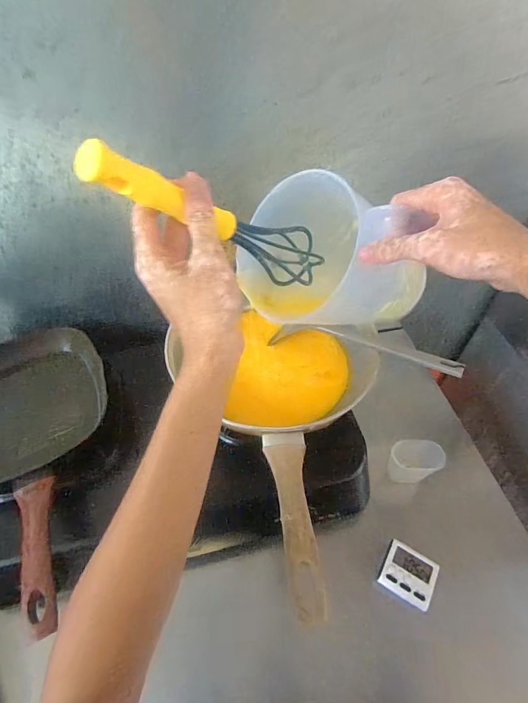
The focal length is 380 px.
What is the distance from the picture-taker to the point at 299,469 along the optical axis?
1.428 feet

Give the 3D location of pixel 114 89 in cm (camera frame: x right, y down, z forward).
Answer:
(-16.7, -29.3, 42.1)

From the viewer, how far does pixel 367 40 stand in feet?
1.44

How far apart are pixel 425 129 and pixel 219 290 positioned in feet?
1.47

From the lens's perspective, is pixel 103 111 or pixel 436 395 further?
pixel 436 395

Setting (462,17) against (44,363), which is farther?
(44,363)

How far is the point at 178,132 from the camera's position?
1.535 ft

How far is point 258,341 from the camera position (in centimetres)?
61.8

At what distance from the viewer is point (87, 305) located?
2.124 feet

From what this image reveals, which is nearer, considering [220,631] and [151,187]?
[151,187]

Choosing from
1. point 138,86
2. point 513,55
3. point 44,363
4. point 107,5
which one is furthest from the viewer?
point 44,363

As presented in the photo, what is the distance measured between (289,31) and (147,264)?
350 millimetres

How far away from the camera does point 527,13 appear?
0.45m

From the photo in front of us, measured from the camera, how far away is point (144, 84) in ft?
1.39

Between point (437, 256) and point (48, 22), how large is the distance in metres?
0.43

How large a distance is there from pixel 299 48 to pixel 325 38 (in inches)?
1.26

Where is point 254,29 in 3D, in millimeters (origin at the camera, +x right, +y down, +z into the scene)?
(-11, -348, 406)

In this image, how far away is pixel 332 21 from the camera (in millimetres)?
422

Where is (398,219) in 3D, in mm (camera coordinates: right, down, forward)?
(116, -113, 323)

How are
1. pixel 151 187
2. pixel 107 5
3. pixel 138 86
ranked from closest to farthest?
pixel 151 187, pixel 107 5, pixel 138 86

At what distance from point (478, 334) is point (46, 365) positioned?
91.3 centimetres

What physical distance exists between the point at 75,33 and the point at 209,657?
2.504 ft

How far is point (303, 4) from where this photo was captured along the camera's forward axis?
404 millimetres
